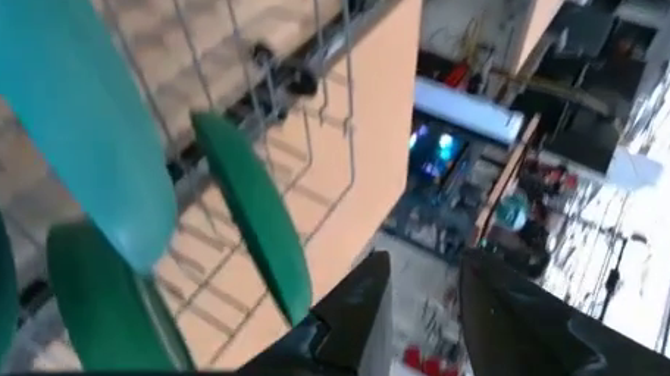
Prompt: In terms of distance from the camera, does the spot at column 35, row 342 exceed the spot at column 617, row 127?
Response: no

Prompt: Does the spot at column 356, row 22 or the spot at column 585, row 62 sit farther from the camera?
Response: the spot at column 585, row 62

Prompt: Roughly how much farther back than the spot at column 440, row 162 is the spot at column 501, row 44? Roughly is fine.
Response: 1.1 m

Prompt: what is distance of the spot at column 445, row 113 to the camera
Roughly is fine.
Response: 2.1 m

